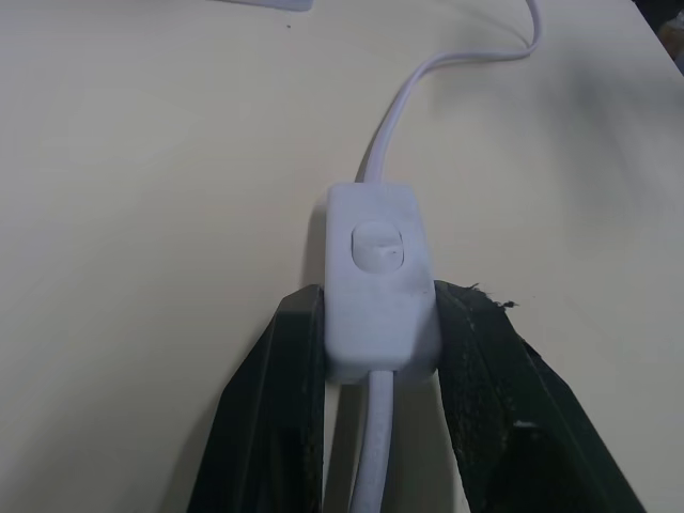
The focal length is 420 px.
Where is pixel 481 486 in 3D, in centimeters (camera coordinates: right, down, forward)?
(2.2, 3.7, 6.7)

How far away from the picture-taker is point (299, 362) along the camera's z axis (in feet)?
0.22

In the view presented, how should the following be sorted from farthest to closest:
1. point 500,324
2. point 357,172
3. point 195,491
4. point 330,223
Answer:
1. point 357,172
2. point 330,223
3. point 500,324
4. point 195,491

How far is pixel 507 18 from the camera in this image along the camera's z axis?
23.7 centimetres

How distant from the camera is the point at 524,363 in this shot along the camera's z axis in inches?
2.61

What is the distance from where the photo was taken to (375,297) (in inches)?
3.45

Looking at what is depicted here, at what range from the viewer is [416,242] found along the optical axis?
0.10 m

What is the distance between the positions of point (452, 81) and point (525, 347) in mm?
152

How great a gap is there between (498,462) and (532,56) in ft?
0.74

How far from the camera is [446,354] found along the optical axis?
0.08 metres

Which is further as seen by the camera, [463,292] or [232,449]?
[463,292]

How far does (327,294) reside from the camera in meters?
0.09

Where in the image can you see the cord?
(370, 454)

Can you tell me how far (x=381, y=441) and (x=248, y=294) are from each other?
0.169 feet

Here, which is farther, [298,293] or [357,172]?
[357,172]

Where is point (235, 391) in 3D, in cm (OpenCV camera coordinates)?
(-1.7, 2.1, 6.5)

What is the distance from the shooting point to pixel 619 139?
0.644ft
